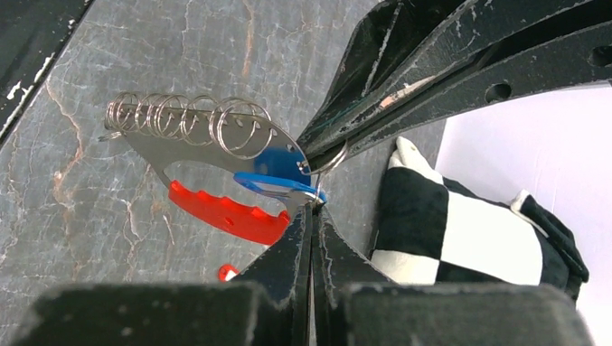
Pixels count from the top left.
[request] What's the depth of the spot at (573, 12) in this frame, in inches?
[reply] It's roughly 4.8 inches from the lens.
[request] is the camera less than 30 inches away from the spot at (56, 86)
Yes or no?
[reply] yes
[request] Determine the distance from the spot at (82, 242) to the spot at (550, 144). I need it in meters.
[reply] Approximately 0.811 meters.
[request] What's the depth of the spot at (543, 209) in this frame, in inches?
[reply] That's 25.9 inches.
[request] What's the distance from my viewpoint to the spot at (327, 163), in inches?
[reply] 6.2 inches, roughly.
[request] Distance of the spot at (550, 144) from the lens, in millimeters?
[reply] Roughly 763 millimeters.
